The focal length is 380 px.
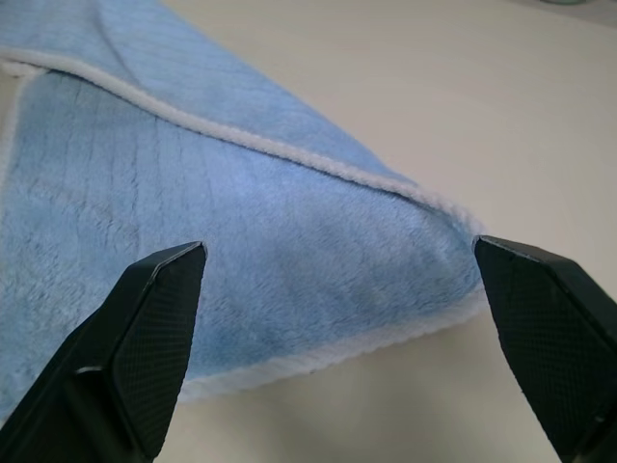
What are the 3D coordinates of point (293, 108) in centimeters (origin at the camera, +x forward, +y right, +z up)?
(24.6, -0.6, 8.0)

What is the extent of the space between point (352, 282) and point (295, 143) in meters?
0.10

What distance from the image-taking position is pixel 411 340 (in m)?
0.15

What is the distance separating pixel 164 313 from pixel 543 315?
7.3cm

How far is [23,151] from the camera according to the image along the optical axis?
209 mm

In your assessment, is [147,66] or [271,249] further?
[147,66]

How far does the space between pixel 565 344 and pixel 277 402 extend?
95 mm

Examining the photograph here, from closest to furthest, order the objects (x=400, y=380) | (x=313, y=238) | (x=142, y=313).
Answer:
1. (x=142, y=313)
2. (x=400, y=380)
3. (x=313, y=238)

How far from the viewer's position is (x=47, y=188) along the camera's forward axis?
19.1cm

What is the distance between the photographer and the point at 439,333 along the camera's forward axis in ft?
0.48

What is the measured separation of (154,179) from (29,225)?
61 millimetres

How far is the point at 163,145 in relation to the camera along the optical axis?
218 mm

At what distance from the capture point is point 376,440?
121 mm

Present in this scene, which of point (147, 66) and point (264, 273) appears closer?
point (264, 273)

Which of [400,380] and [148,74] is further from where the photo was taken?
[148,74]

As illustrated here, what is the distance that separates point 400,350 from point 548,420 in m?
0.07

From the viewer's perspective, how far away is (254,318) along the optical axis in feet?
0.49

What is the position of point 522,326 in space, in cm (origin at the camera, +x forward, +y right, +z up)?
(7.9, 4.6, -2.0)

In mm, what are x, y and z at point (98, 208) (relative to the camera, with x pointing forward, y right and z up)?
(185, -100, 11)

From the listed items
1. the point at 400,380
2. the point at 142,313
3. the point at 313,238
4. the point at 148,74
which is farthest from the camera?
the point at 148,74

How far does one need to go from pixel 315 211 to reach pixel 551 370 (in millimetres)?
132

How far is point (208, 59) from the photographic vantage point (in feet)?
0.95

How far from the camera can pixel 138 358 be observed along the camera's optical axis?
6.3 cm
